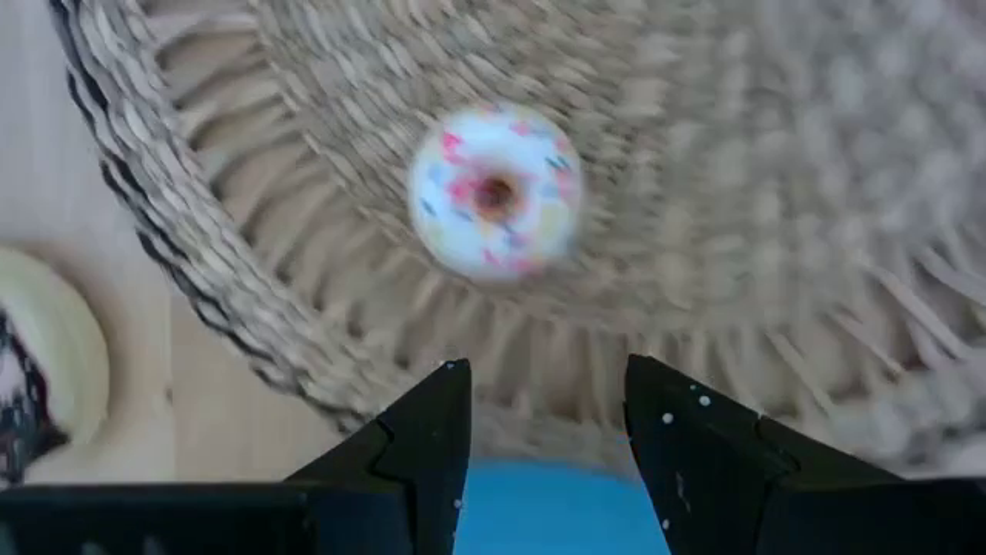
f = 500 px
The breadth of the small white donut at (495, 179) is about 4.6 cm.
